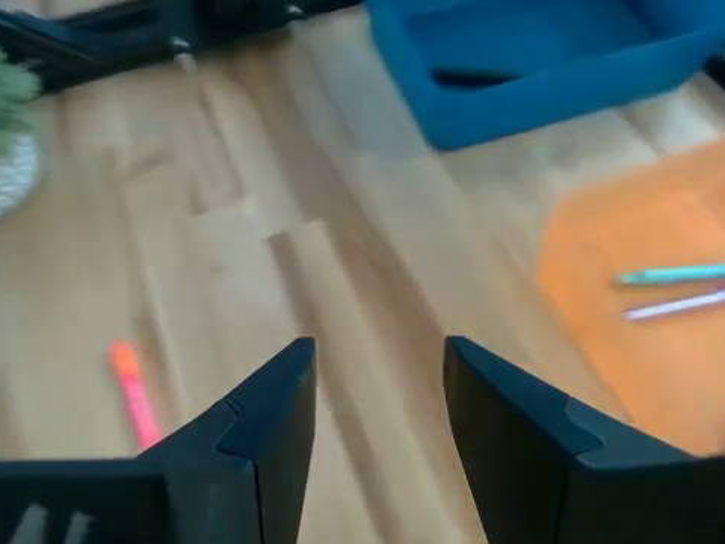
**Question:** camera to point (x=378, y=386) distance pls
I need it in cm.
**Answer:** around 31.1 cm

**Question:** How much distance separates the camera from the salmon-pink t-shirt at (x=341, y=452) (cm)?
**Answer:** not visible

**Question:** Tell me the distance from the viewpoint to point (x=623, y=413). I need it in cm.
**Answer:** around 30.6 cm

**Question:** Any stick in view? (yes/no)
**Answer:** yes

